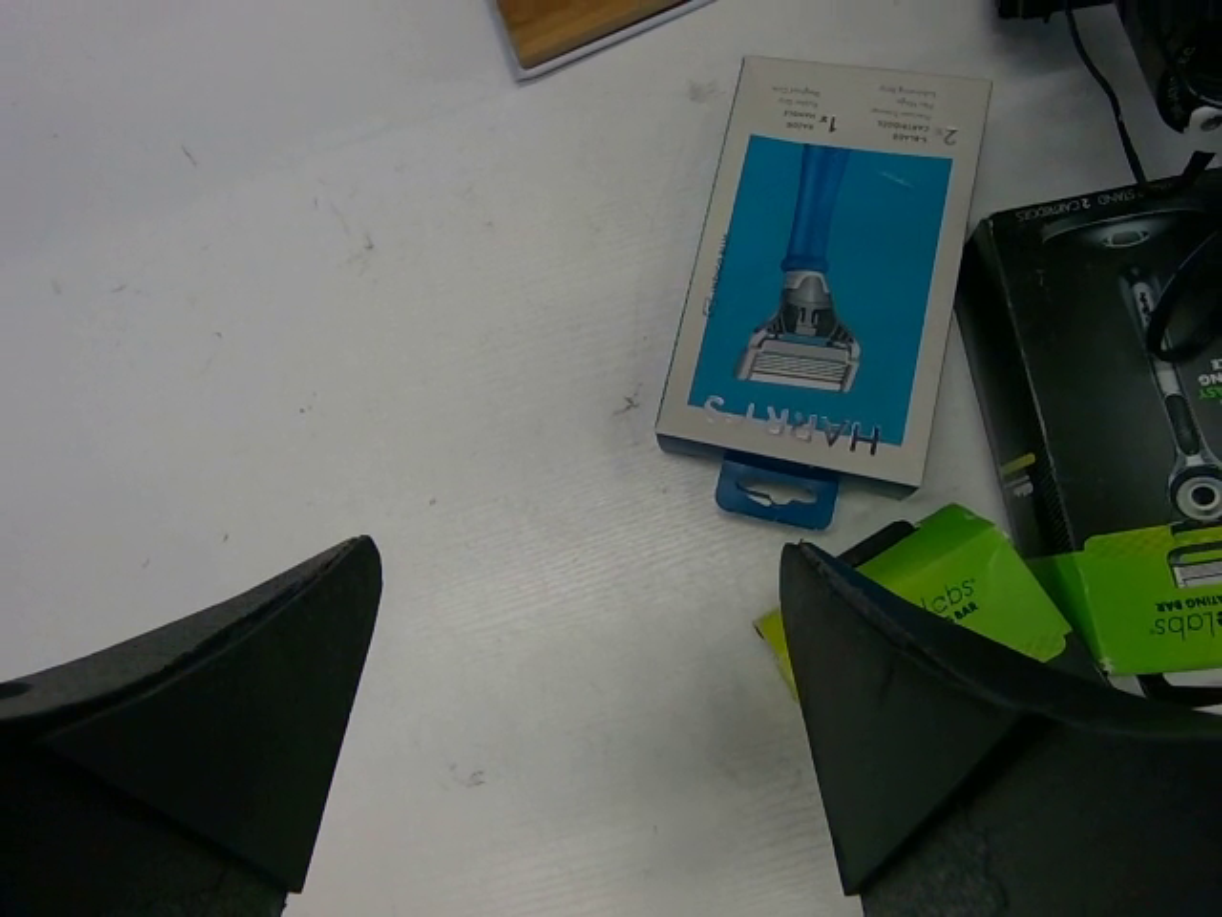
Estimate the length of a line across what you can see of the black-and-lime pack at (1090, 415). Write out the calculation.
Physical size ≈ 17.3 cm
Edges: (1090, 195), (1090, 644)
Apparent size = 644 - 195 = 449 px
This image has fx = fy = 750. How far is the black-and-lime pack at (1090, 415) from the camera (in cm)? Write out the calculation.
Depth = focal length · physical size / apparent size = 750 · 17.3 / 449 = 28.9 cm
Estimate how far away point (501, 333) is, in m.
0.381
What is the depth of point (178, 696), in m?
0.081
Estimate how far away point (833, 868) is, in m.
0.311
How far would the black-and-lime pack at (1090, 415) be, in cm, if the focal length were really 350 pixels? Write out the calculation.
Depth = focal length · physical size / apparent size = 350 · 17.3 / 449 = 13.5 cm
